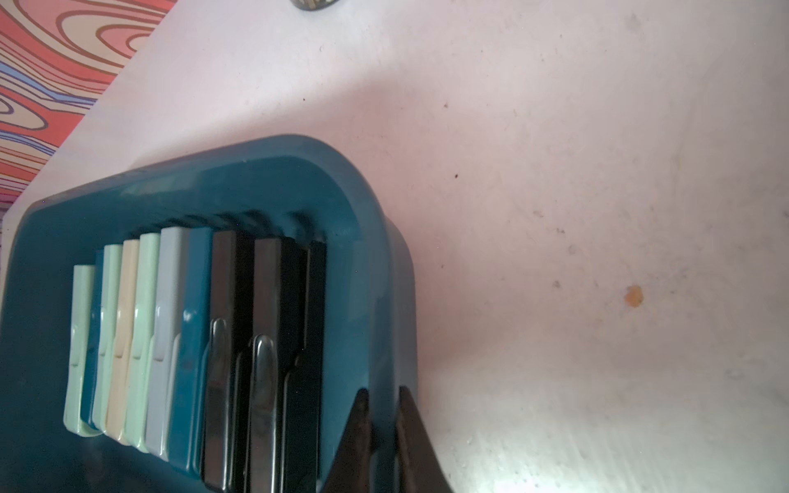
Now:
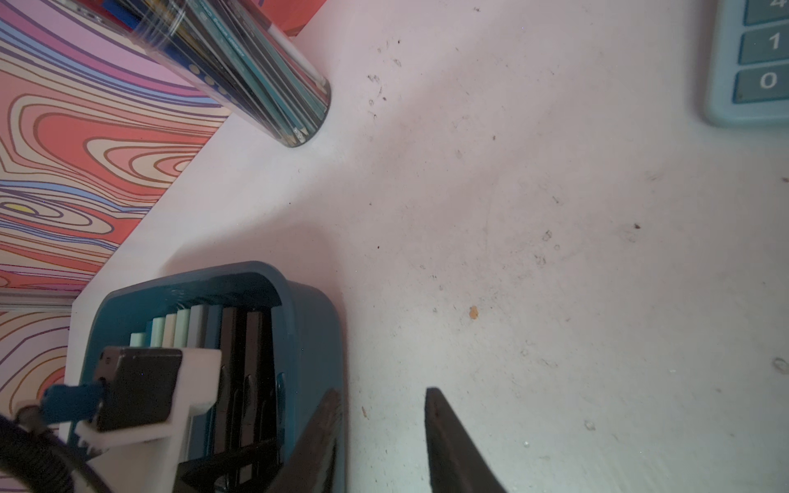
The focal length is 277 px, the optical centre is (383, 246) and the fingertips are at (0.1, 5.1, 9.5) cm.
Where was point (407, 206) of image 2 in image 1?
[517, 110]
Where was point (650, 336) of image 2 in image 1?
out of view
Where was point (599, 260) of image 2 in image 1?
out of view
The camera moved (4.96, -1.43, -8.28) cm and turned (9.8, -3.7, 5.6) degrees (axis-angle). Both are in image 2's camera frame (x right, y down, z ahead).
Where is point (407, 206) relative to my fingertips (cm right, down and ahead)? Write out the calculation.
Same point in image 1: (517, 110)
Lens distortion: small
With the camera's turn undone = (517, 110) rotated by (-9.8, 3.7, -5.6) degrees = (518, 149)
Disparity in x = 518 − 407 = 111 px
Pixels from centre = 518 − 383 = 135 px
Depth = (focal length × move right − pixels from centre × move ahead) / disparity = (277 × 4.96 − 135 × (-8.28)) / 111 = (1373.92 − (-1117.8)) / 111 = 2491.72 / 111 = 22.4 cm
Right of the camera ≈ 2.0 cm
Down from the camera ≈ -3.0 cm
From the fingertips = (right, down, depth) − fingertips = (2.0, -3.0, 22.4) − (0.1, 5.1, 9.5) = (1.9, -8.1, 12.9) cm
Between the fingers? no
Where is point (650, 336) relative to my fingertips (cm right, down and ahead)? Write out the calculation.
Same point in image 1: out of view, so can't triangulate
Depth by eye ≈ 13.8 cm
Right of the camera ≈ 13.4 cm
Down from the camera ≈ 4.2 cm
From the fingertips = (right, down, depth) − fingertips = (13.4, 4.2, 13.8) − (0.1, 5.1, 9.5) = (13.3, -0.9, 4.3) cm
Between the fingers? no
